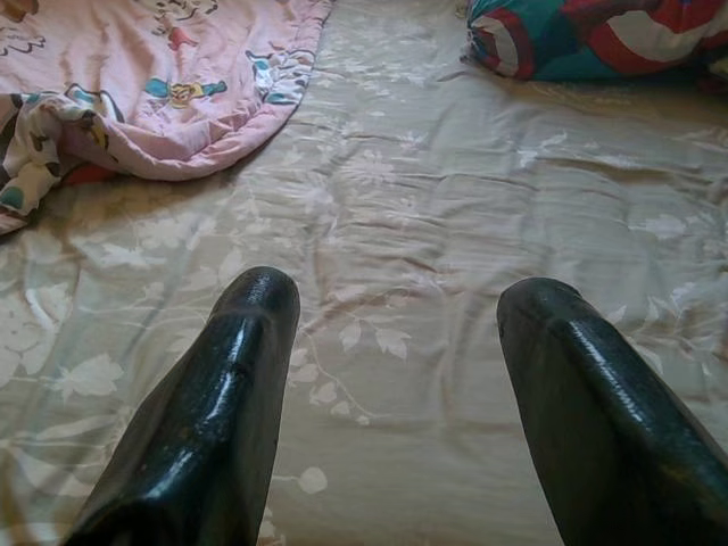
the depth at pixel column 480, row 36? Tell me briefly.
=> 85.9 cm or so.
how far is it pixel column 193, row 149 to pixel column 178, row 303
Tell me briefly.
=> Estimated: 23.0 cm.
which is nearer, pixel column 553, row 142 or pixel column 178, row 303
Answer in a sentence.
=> Pixel column 178, row 303 is in front.
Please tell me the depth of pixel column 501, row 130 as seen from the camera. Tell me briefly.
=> Depth: 75.4 cm.
